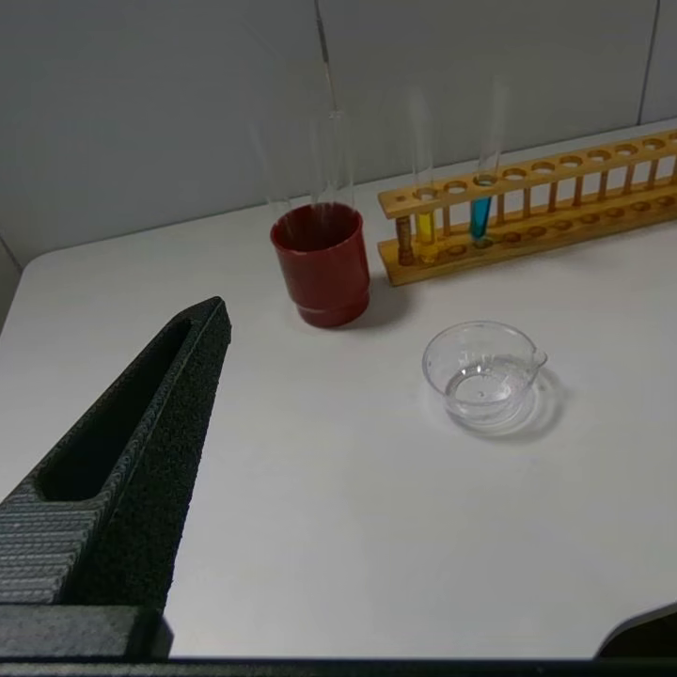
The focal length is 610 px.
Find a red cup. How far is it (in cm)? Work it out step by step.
Position in the image: (333, 264)
Edge pixels: (314, 205), (328, 326)
Span in the image = sqrt((328 - 314)^2 + (326 - 205)^2) = 122 px
Real span ≈ 11.0 cm
Distance from the camera = focal length * real span / span in the image = 610 * 11.0 / 122 = 55.0 cm
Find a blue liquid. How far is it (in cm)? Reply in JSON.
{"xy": [480, 210], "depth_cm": 57.5}
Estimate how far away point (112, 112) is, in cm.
63.3
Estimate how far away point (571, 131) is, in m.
0.778
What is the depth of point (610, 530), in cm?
38.6
